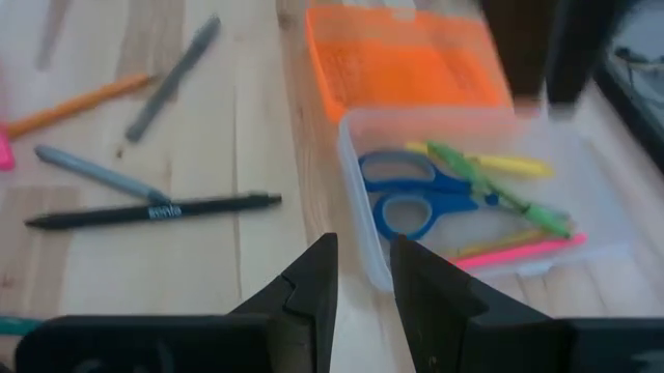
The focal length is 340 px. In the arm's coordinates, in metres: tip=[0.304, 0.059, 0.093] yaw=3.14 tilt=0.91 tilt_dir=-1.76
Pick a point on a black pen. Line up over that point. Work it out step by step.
Black pen: at (65, 221)
Going straight down, the gripper lands at: (305, 311)
Gap right in the image ≈ -0.145 m
Gap up in the image ≈ 0.042 m
Image right, in the arm's axes = (cos(yaw), sin(yaw)) = (cos(3.14), sin(3.14)) = (-1.000, 0.002)
Image up, in the arm's axes = (-sin(yaw), cos(yaw)) = (-0.002, -1.000)
Move = gap right × image right + gap up × image up = -0.145 × (-1.000, 0.002) + 0.042 × (-0.002, -1.000) = (0.145, -0.042) m
Target = tip + move = (0.304, 0.059) + (0.145, -0.042) = (0.449, 0.017) m
Length of the move = √(0.145² + (-0.042)²) = 0.151 m
Lined up to begin with (within 0.02 m)? 0.151 ≥ 0.02, so no
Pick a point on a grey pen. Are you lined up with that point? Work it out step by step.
Grey pen: at (209, 31)
Going straight down, the gripper lands at: (305, 311)
Gap right in the image ≈ -0.101 m
Gap up in the image ≈ 0.240 m
Image right, in the arm's axes = (cos(yaw), sin(yaw)) = (cos(3.14), sin(3.14)) = (-1.000, 0.002)
Image up, in the arm's axes = (-sin(yaw), cos(yaw)) = (-0.002, -1.000)
Move = gap right × image right + gap up × image up = -0.101 × (-1.000, 0.002) + 0.240 × (-0.002, -1.000) = (0.101, -0.240) m
Target = tip + move = (0.304, 0.059) + (0.101, -0.240) = (0.405, -0.181) m
Length of the move = √(0.101² + (-0.240)²) = 0.260 m
Lined up (within 0.02 m)? 0.260 ≥ 0.02, so no
